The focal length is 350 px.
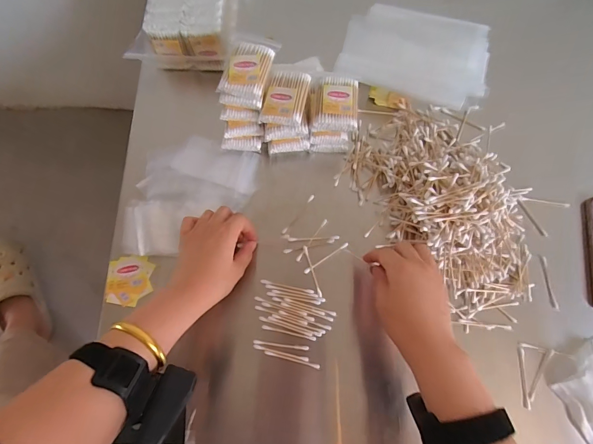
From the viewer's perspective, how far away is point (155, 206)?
49.2cm

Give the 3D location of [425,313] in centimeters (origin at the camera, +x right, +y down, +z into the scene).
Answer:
(12.4, 8.8, 34.1)

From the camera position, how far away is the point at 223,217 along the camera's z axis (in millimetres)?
441

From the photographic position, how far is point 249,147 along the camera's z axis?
0.503 m

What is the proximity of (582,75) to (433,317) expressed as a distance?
55.5cm

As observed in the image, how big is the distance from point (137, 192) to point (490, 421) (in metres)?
0.483

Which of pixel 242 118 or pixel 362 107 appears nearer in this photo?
pixel 242 118

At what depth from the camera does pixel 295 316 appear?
0.466 meters

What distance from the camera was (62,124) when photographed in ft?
3.165

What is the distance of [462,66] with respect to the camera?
0.530m

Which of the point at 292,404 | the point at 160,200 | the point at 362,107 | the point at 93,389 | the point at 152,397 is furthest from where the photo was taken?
the point at 292,404

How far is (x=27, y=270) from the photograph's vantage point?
837mm

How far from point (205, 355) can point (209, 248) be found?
24.4 cm

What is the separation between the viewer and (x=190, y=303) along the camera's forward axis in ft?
1.239

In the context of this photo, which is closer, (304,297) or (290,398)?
(304,297)

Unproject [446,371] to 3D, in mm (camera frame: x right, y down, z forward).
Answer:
(131, 131, 311)

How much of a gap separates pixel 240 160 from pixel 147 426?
13.53 inches

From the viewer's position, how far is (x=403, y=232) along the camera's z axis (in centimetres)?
49.5

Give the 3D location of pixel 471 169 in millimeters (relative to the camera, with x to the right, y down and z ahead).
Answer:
(230, -69, 465)

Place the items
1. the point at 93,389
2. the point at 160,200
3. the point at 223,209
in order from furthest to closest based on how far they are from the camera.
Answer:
the point at 160,200
the point at 223,209
the point at 93,389

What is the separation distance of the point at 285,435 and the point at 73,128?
951 millimetres

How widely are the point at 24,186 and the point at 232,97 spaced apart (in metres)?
0.796
